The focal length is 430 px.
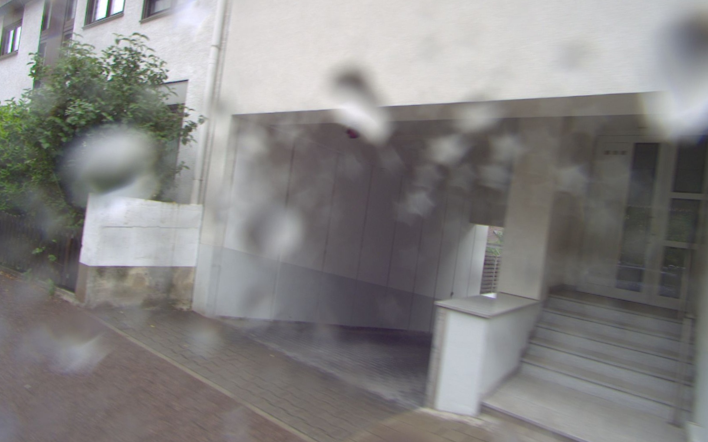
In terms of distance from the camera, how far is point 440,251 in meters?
12.4

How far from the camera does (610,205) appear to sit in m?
6.60

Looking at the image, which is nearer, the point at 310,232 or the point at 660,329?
the point at 660,329

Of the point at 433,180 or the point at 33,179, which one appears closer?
the point at 33,179

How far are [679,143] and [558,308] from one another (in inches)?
114

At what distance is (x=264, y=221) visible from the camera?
6.76 meters

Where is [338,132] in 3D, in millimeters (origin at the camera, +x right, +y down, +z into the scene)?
(-280, -1541, 7766)

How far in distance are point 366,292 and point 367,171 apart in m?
2.54

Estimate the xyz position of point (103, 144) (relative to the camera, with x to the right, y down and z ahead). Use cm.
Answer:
(-300, -88, 501)

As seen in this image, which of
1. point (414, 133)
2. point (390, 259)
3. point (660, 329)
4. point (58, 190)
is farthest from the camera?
point (390, 259)

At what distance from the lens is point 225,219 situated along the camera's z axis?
6113 mm

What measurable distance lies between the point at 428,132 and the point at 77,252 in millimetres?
6117

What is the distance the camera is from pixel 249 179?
642 cm

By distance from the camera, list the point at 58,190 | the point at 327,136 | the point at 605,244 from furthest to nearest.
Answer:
the point at 327,136
the point at 605,244
the point at 58,190

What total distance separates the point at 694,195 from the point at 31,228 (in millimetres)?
9146

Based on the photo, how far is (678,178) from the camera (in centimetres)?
619

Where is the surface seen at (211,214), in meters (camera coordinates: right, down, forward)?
(-2.07, -0.09, 6.12)

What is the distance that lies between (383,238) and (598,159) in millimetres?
4517

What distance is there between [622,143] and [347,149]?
437 centimetres

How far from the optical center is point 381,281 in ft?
32.5

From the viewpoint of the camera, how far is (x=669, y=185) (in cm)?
625

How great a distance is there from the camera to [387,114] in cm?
484

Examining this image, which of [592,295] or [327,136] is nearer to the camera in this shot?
[592,295]
